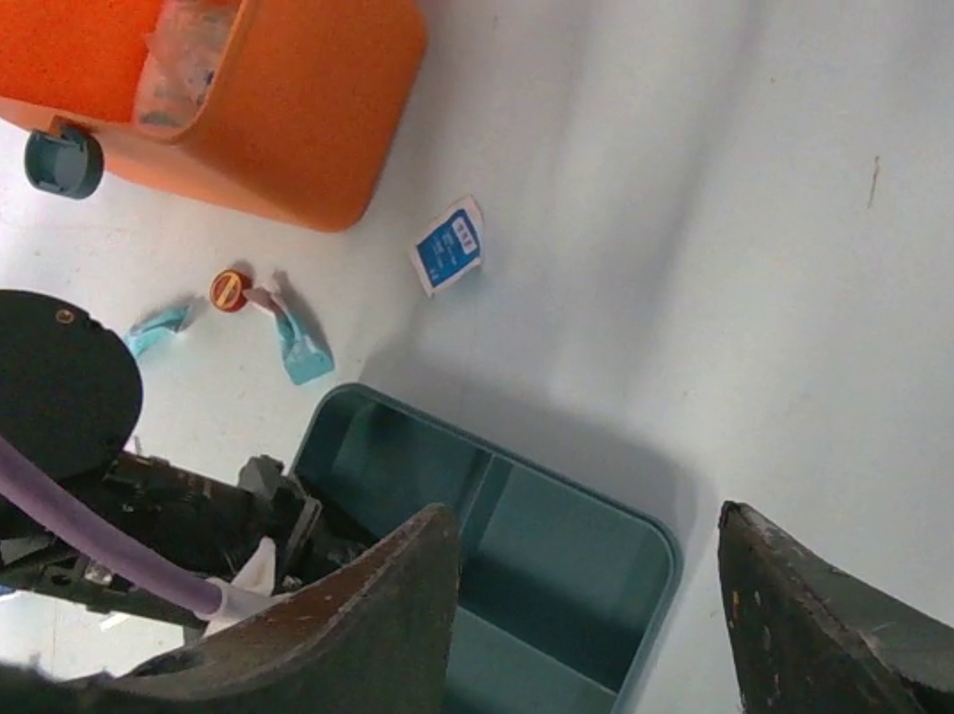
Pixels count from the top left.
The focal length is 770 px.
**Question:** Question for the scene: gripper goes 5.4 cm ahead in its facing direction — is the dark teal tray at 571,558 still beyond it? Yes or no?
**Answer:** Yes

